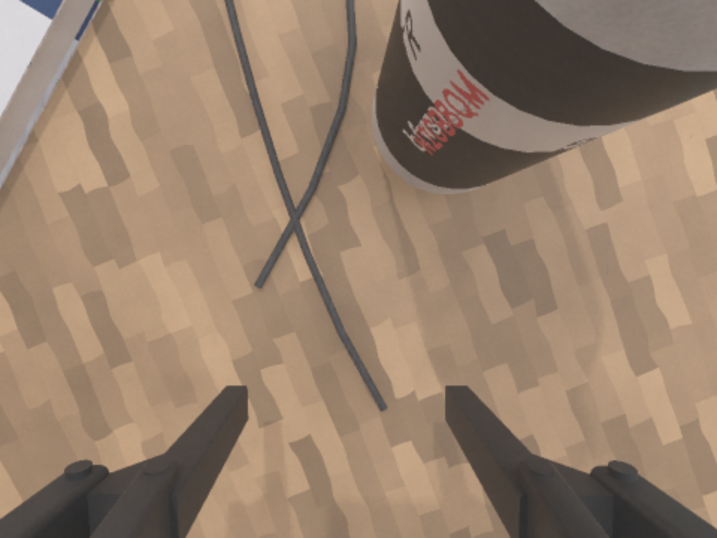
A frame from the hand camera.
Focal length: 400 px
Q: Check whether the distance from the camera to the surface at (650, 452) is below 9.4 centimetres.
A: No
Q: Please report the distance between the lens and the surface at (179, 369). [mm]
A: It's roughly 166 millimetres from the lens.
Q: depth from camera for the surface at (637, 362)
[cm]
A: Approximately 17.8 centimetres.
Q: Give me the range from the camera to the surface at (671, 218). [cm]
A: Close to 17.6 centimetres.
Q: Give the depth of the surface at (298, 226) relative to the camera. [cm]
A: Estimated at 16.3 centimetres.
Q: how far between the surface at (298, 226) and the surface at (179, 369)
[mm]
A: Best guess: 80 millimetres.
